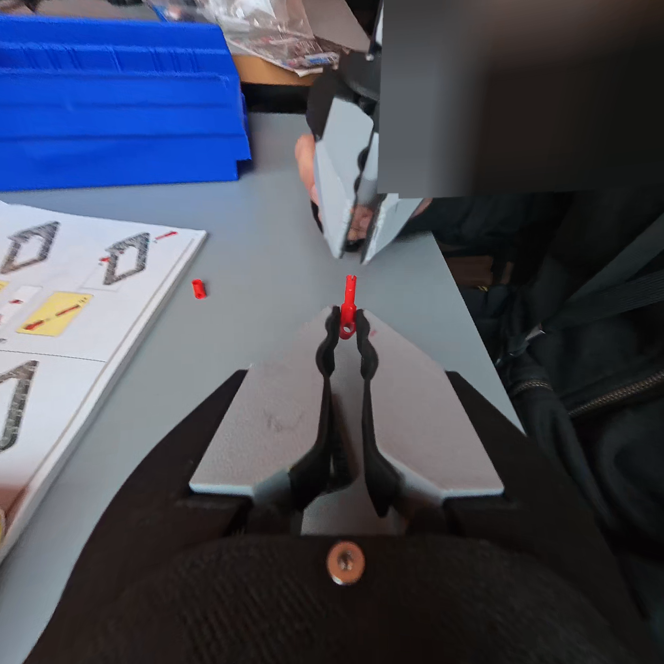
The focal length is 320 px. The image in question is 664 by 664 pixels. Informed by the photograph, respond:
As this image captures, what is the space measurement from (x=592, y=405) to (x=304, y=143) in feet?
0.879

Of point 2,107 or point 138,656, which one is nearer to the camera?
point 138,656

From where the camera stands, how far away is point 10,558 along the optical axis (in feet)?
0.507

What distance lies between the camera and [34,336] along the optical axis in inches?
9.09

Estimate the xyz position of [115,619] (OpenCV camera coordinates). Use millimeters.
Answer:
(-30, 40, 45)

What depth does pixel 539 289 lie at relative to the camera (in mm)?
267

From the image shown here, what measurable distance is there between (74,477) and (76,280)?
16.2 cm

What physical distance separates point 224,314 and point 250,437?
0.193 metres

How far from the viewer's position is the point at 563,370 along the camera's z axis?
0.730ft

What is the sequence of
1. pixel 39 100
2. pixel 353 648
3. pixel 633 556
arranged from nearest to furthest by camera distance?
pixel 353 648 → pixel 633 556 → pixel 39 100

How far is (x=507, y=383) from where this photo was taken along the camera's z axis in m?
0.226

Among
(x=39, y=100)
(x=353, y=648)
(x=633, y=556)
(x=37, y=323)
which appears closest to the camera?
(x=353, y=648)

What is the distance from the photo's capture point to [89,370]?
21.4cm

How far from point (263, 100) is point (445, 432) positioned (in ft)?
2.054

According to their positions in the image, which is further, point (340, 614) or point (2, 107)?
point (2, 107)

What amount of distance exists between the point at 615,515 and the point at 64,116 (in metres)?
0.518

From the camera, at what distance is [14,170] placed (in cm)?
33.6

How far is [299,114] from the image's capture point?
518 mm

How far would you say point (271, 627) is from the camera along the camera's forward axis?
0.043 m

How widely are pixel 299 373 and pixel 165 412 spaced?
0.147 m

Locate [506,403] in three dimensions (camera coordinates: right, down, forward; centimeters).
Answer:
(12.0, 4.9, 20.8)

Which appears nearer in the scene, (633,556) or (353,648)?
(353,648)

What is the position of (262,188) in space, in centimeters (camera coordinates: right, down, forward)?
(-7.7, -16.4, 37.6)
